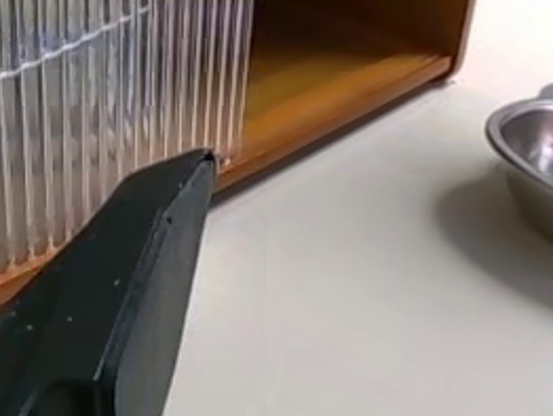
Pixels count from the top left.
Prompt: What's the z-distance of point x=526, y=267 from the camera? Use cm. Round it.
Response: Around 36 centimeters.

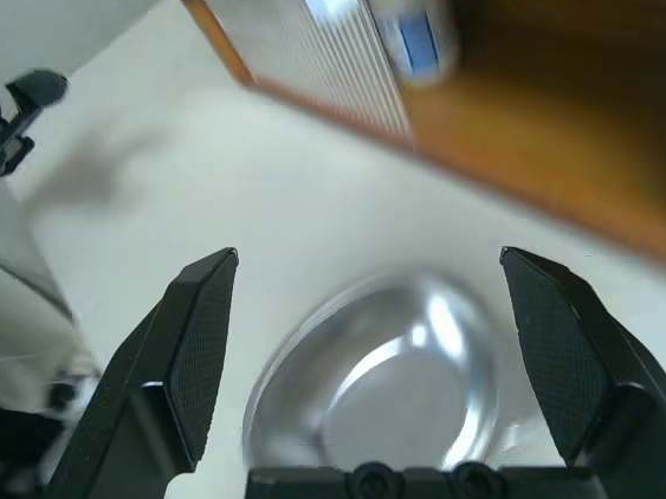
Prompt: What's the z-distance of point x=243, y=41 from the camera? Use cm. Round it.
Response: Around 39 centimeters.

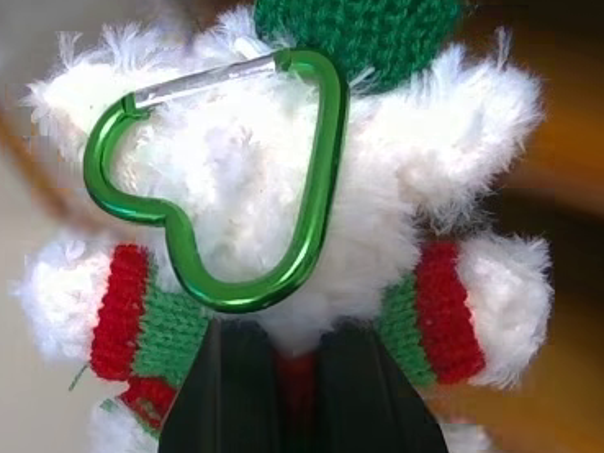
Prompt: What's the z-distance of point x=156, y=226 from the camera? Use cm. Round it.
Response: Around 9 centimeters.

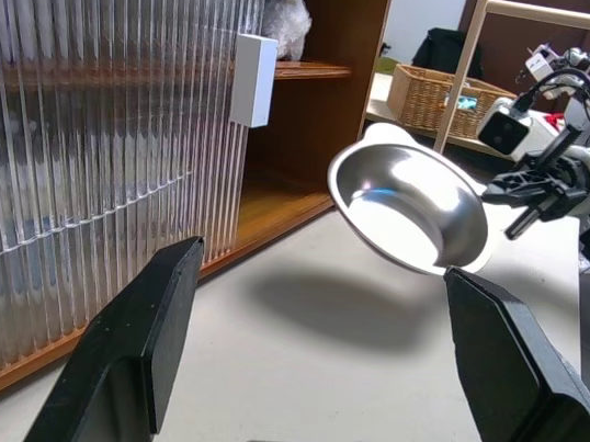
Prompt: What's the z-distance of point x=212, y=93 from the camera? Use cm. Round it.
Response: Around 28 centimeters.

